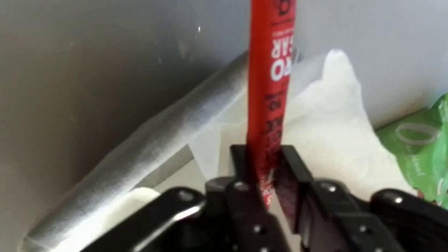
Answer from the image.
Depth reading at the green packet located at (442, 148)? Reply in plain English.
About 317 mm from the camera.
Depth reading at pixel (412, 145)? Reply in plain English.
Depth: 312 mm.
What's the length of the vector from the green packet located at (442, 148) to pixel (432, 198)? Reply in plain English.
That's roughly 40 mm.
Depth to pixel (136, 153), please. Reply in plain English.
The camera is 192 mm from pixel (136, 153).
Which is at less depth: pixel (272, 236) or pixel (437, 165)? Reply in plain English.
Pixel (272, 236), I think.
